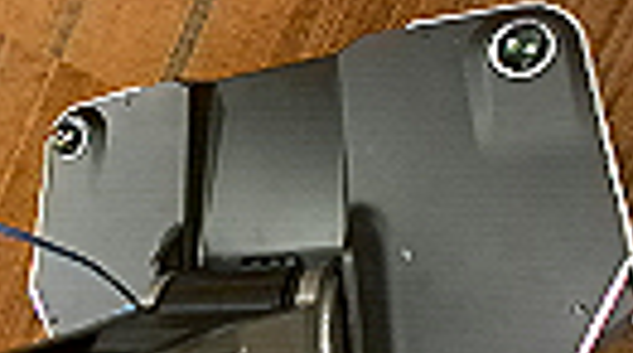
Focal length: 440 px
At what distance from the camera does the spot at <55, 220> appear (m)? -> about 0.562 m
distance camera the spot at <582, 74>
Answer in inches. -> about 15.2 in
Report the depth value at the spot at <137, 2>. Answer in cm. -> about 88.0 cm
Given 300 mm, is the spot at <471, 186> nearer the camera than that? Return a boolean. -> false
